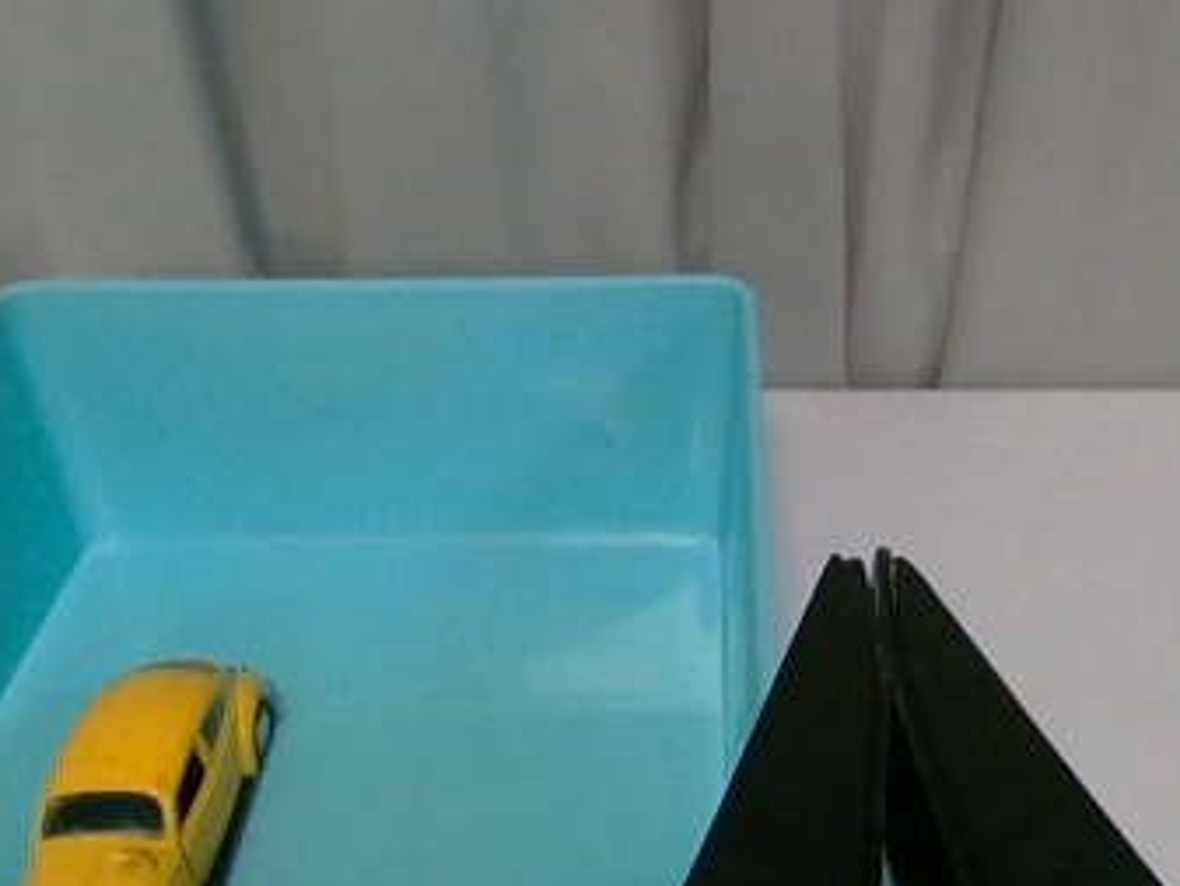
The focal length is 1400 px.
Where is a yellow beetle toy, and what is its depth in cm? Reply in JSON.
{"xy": [131, 842], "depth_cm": 33.6}
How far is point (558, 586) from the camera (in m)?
0.461
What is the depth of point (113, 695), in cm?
37.0
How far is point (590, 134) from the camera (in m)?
0.492
